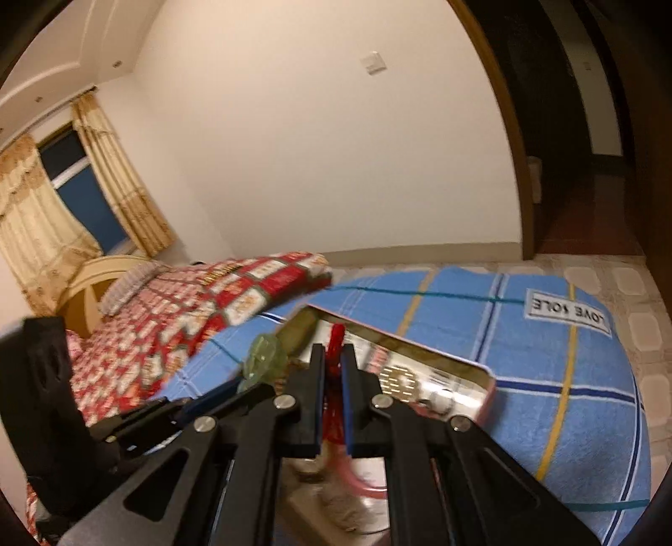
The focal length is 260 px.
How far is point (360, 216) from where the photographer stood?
136.1 cm

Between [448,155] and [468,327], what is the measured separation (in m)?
0.99

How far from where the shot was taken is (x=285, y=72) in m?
0.94

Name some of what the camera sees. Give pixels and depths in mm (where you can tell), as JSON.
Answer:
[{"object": "jade bracelet", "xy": [264, 359]}, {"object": "tin", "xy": [471, 370], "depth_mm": 138}]

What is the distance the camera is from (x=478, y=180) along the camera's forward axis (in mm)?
889

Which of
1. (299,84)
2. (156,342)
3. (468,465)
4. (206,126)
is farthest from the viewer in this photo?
(206,126)

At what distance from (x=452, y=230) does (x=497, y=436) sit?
1182 mm

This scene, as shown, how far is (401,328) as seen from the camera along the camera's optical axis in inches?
8.94

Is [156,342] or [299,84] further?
[299,84]

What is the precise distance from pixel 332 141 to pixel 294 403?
1.29m

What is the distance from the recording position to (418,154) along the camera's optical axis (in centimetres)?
96.3

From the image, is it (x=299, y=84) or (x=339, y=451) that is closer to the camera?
(x=339, y=451)

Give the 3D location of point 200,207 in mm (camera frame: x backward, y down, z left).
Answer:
(-2088, -734, 1180)

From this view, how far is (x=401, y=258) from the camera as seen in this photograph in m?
1.41

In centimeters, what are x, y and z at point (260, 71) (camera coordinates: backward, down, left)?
(-97.4, -114.2, 35.8)

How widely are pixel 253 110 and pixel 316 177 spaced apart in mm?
566

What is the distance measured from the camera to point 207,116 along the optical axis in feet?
4.40

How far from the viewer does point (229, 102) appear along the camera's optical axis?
1.20m
